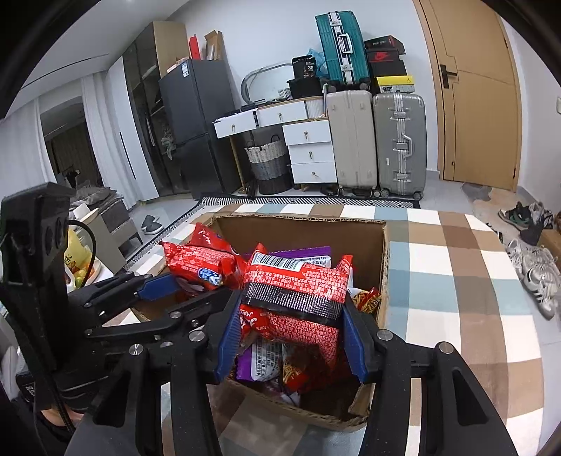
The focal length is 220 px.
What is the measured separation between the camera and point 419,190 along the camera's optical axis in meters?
1.26

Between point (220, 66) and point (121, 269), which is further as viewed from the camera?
point (220, 66)

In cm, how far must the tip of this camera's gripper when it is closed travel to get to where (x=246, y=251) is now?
14.2

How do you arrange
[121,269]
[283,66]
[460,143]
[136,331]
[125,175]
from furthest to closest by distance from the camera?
[125,175]
[283,66]
[460,143]
[121,269]
[136,331]

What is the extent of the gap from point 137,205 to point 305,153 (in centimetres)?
305.9

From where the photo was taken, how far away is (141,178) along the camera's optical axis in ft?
8.34

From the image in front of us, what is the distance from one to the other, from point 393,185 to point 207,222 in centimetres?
140.0

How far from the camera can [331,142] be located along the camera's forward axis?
1.37 meters

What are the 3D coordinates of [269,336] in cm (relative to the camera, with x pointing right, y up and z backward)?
(-1.1, -4.9, -10.5)

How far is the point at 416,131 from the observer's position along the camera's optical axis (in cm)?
104.4

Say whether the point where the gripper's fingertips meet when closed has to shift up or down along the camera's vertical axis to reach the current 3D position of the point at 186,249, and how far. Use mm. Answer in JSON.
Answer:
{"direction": "up", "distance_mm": 30}

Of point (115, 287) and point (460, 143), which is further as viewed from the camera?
point (460, 143)

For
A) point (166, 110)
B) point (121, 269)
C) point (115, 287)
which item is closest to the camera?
point (115, 287)

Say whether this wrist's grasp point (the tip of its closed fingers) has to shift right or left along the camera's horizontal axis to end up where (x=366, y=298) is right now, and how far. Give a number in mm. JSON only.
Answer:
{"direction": "right", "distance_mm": 41}

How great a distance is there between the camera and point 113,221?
125.2cm

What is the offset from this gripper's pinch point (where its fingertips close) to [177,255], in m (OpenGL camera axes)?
(-0.093, 0.026, -0.029)

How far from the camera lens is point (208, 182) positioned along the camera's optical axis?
2.03 meters

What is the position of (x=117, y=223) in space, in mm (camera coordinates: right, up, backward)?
(-1379, 149, -1306)

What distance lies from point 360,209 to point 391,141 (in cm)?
108.6

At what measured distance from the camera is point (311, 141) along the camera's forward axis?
4.626ft

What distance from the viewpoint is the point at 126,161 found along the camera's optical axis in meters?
2.42

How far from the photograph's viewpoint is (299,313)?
98 mm

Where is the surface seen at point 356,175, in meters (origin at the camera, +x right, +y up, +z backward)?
(0.467, 0.472, -1.435)

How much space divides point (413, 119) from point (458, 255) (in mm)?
1196

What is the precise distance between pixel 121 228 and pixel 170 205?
3.695 feet

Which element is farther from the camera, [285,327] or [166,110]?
[166,110]

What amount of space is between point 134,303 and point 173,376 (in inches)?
4.99
